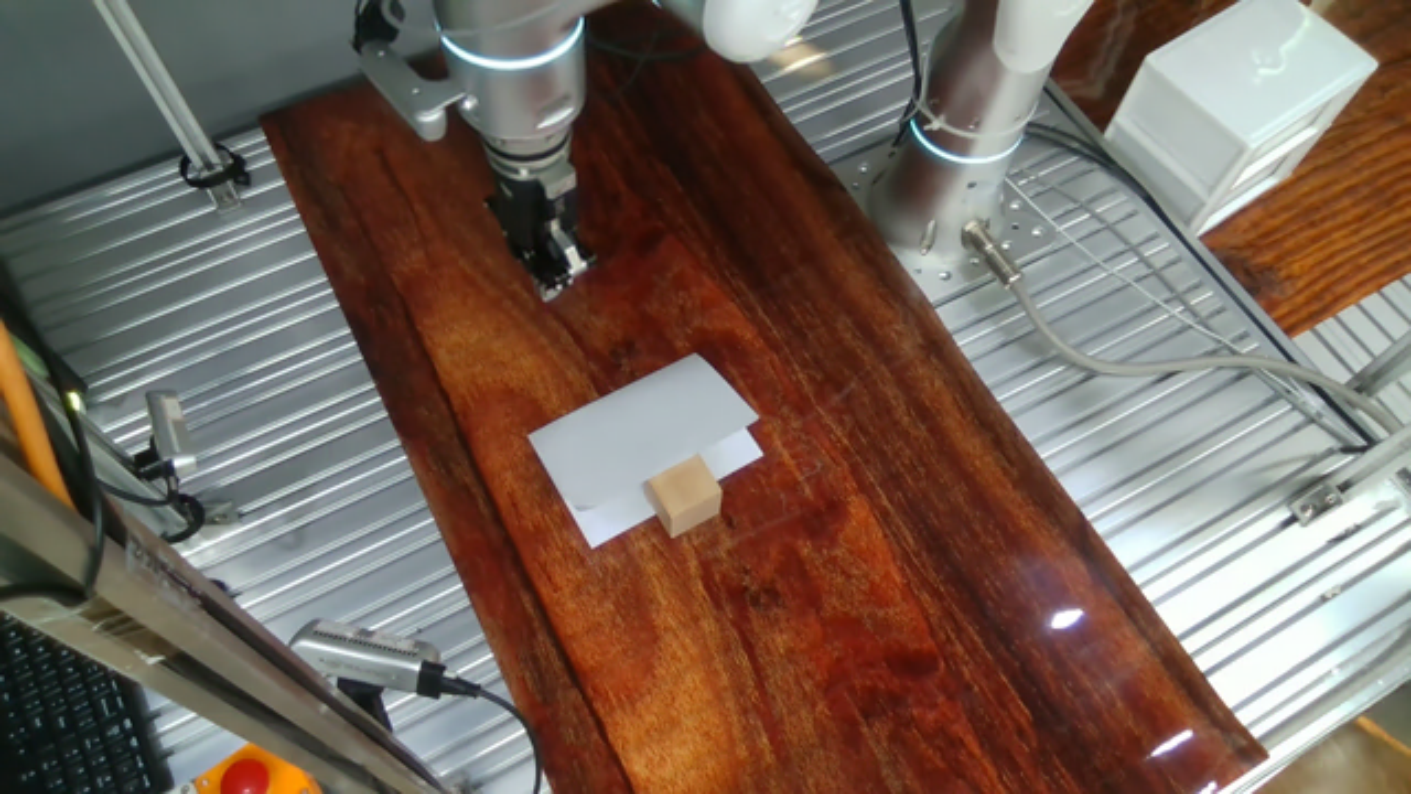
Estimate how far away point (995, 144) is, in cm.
105.7
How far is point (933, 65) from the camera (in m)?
1.02
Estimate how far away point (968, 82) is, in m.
0.99
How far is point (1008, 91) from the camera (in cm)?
98.9
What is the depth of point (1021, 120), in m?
1.04
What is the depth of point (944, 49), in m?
1.00
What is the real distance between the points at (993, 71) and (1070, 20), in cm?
7.9
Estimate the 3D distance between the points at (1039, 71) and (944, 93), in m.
0.09
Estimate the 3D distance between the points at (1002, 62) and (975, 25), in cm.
4.3
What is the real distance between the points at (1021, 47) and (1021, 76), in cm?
4.7
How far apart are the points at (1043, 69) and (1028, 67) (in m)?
0.03
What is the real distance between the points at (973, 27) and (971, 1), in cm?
2.7
